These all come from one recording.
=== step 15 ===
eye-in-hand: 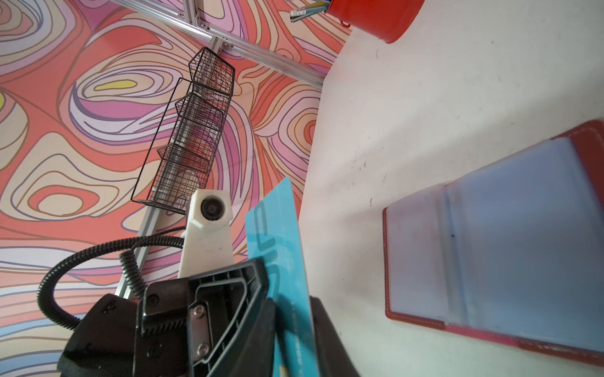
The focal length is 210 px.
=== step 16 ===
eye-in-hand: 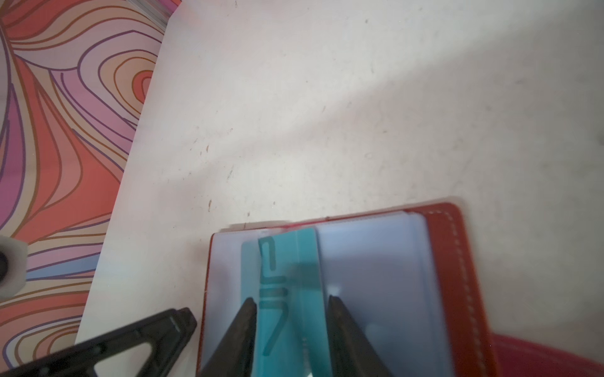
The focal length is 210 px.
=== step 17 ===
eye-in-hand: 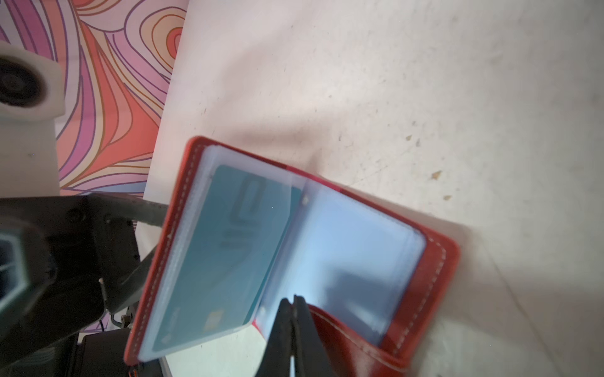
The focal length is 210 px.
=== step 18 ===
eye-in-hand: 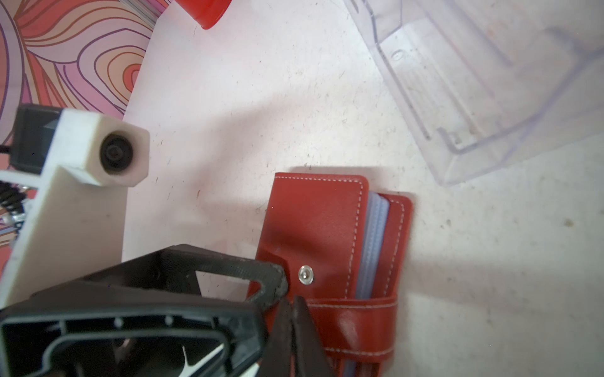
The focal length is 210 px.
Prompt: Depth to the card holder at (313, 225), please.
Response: The distance between the lens and the card holder at (313, 225) is 0.116 metres.

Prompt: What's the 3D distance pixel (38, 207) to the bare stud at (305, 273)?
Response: Between pixel (38, 207) and the bare stud at (305, 273), the distance is 0.119 metres.

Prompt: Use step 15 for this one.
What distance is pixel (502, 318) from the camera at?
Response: Looking through the camera, pixel (502, 318) is about 0.119 metres away.

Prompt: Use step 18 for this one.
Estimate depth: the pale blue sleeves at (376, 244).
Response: The z-distance from the camera to the pale blue sleeves at (376, 244) is 0.101 metres.

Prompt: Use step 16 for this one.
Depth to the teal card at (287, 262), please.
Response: The distance from the camera to the teal card at (287, 262) is 0.111 metres.

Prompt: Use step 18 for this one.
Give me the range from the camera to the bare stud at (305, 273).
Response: From the lens, the bare stud at (305, 273) is about 0.113 metres away.

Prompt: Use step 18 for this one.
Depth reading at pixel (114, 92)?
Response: Pixel (114, 92) has a depth from the camera of 0.576 metres.

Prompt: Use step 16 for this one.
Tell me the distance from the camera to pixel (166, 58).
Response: The camera depth at pixel (166, 58) is 0.438 metres.

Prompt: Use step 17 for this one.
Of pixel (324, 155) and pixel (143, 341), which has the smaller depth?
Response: Of pixel (324, 155) and pixel (143, 341), the shallower in depth is pixel (143, 341).

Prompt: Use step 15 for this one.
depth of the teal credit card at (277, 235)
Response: As far as I can tell, the teal credit card at (277, 235) is 0.098 metres from the camera.

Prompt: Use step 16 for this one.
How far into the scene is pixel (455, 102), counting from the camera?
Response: Pixel (455, 102) has a depth from the camera of 0.093 metres.

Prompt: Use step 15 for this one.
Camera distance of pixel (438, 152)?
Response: Pixel (438, 152) is at a depth of 0.199 metres.

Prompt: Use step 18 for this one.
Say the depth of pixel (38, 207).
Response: In camera coordinates, pixel (38, 207) has a depth of 0.085 metres.

